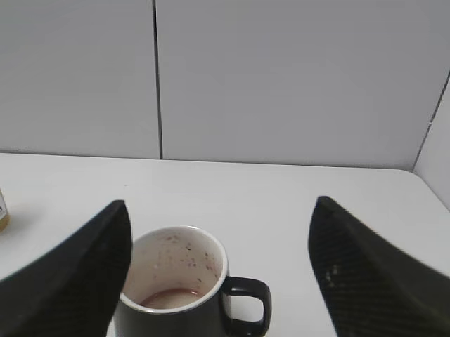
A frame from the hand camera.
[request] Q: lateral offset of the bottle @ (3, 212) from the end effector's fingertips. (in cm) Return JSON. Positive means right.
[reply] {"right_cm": -23.5}
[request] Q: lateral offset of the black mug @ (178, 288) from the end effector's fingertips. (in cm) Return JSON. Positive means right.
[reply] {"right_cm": -3.8}
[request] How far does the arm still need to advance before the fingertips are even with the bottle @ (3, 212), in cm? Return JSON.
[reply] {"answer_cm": 22.6}
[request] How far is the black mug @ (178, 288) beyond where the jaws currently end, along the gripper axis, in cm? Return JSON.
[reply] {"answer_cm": 13.5}
